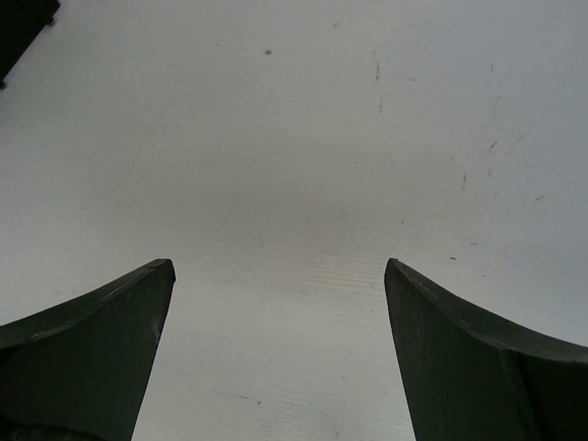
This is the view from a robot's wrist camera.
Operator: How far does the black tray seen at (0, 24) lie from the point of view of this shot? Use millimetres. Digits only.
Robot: 403
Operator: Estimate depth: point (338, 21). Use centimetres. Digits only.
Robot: 40.4
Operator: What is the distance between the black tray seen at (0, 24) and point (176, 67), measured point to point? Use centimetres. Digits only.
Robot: 18.1
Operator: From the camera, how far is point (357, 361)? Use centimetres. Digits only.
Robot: 32.5
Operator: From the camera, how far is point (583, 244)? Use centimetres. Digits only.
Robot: 32.5
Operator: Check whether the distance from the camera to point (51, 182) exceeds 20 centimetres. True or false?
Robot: True
